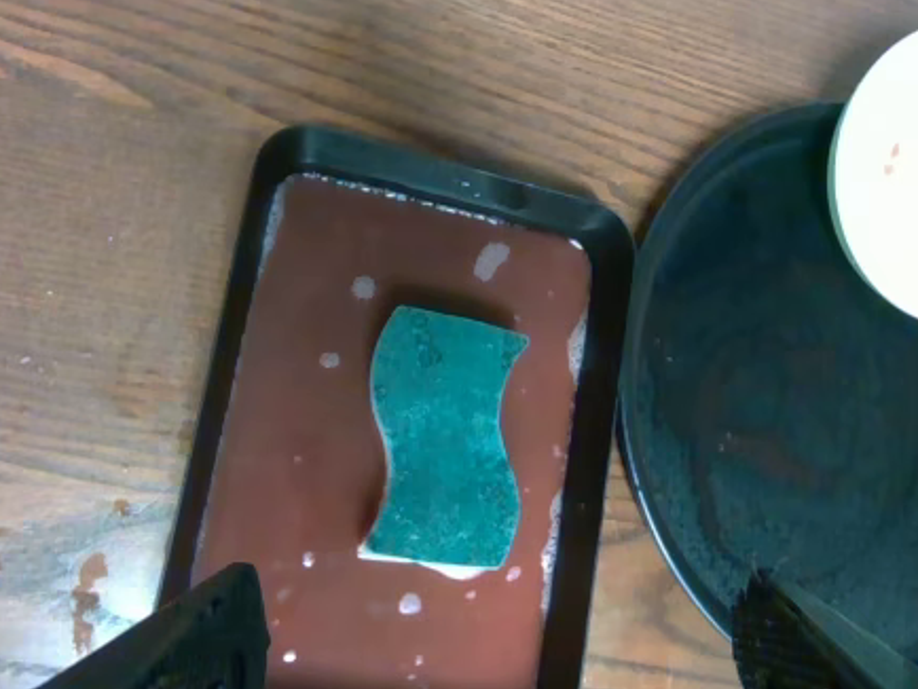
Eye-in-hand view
Operator: To get the small rectangular reddish-brown tray at (297, 404) more centred, should the arm rotate the camera a bit left?
Robot: yes
Operator: Where would the small rectangular reddish-brown tray at (297, 404) land, bottom or top, once the image is given a quarter-turn clockwise?
Robot: top
